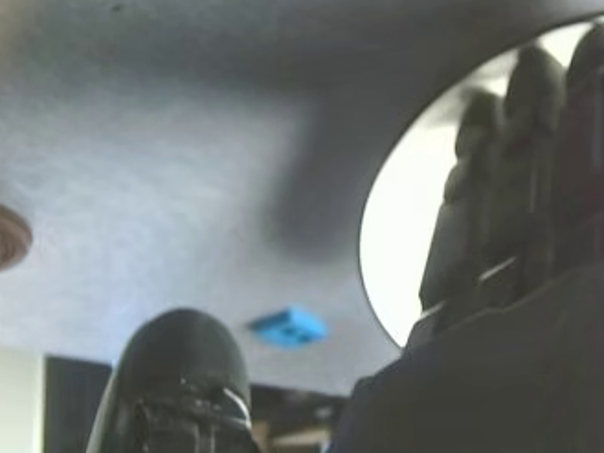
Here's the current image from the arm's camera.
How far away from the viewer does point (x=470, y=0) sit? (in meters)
Close to 0.166 meters.
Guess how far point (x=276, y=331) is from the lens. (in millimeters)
Roughly 359 millimeters from the viewpoint.
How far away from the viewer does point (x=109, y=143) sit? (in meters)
Estimated at 0.202 meters.
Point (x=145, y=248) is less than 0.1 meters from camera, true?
no
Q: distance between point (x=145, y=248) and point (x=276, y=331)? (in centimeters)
Close to 11.8 centimeters.
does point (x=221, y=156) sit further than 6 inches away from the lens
yes
